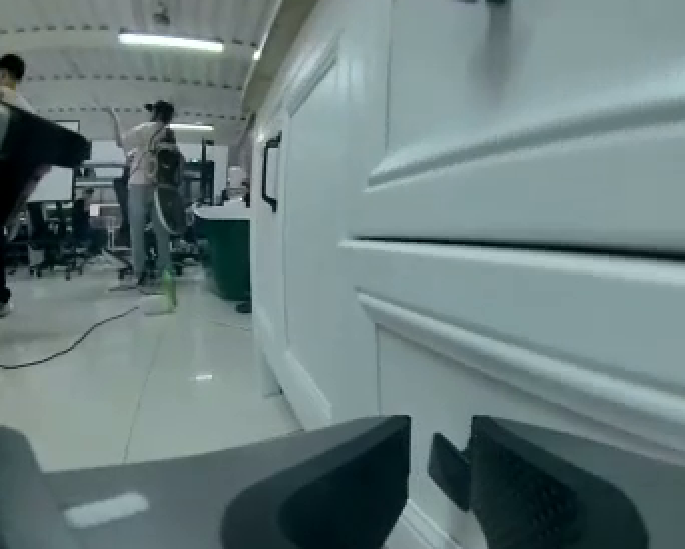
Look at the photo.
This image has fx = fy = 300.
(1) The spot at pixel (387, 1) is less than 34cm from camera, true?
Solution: yes
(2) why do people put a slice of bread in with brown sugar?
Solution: the bread gives the sugar some moisture so it stays soft instead of going hard.
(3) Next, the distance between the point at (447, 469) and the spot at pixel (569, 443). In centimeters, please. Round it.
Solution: approximately 8cm
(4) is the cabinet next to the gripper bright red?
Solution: no, it's white
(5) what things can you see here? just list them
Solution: white cabinet, gripper, people, office chairs, green tub, cable, ceiling lights
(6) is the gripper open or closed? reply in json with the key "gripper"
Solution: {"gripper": "open"}
